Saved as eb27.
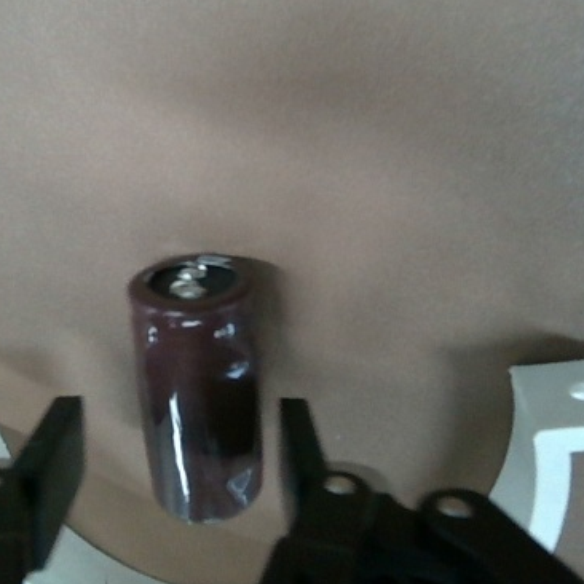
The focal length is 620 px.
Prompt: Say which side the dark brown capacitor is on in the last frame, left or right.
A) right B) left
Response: B

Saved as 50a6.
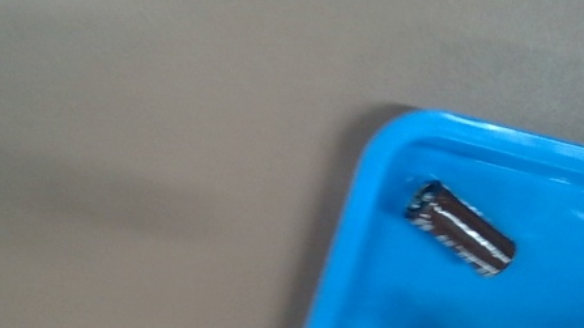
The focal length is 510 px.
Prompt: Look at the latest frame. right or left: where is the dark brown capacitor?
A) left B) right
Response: B

